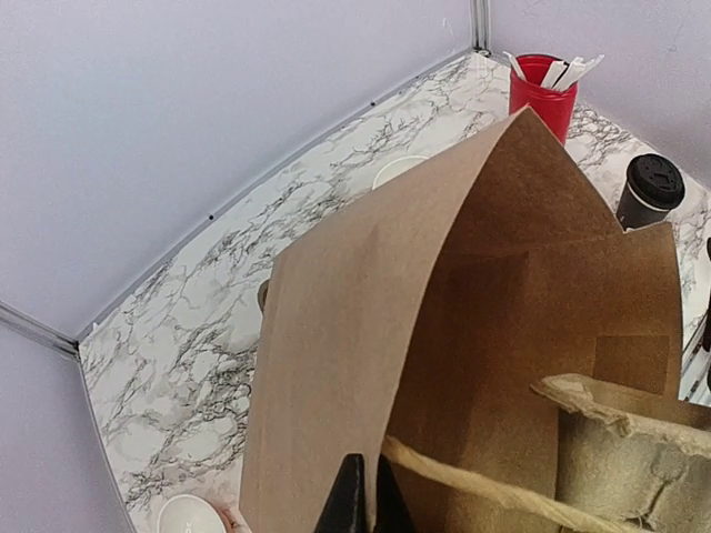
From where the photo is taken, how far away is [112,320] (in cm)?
62.7

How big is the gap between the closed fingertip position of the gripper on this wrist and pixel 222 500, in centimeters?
46.6

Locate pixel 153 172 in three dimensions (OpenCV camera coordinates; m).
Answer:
(-0.362, -0.176, 0.567)

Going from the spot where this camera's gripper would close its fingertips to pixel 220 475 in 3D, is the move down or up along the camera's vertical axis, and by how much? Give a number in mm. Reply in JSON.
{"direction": "down", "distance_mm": 228}

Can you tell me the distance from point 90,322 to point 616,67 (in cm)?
119.1

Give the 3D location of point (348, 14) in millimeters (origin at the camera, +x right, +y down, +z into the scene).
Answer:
(-26, -474, 575)

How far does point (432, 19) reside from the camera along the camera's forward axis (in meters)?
0.679

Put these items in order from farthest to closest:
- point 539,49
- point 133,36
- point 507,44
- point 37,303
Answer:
point 507,44, point 539,49, point 37,303, point 133,36

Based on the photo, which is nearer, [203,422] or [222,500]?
[222,500]

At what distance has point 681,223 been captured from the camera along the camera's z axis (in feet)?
1.478

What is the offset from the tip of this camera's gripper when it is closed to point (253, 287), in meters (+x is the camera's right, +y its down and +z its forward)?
(-0.173, -0.032, 0.486)

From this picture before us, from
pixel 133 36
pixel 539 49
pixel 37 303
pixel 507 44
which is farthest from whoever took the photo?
pixel 507 44

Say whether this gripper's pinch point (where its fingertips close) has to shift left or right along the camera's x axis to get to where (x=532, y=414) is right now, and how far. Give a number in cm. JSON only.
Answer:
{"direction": "right", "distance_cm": 10.3}

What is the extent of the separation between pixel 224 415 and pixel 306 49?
61.8 centimetres

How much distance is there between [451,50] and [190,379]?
0.875m

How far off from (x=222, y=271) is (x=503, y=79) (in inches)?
26.86

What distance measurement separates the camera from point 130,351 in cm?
58.1

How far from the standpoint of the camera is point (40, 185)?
0.438m

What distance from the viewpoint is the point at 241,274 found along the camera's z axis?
1.959ft

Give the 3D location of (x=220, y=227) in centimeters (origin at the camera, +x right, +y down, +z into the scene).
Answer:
(-26.4, -8.7, 66.2)

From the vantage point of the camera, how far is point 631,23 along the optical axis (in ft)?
1.453

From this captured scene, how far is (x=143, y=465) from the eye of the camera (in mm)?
474

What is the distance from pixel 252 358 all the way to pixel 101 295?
15.82 inches

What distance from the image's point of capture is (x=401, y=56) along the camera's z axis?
706 millimetres

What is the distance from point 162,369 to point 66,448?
254 millimetres

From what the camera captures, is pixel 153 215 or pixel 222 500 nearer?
pixel 222 500

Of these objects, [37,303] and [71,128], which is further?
[37,303]
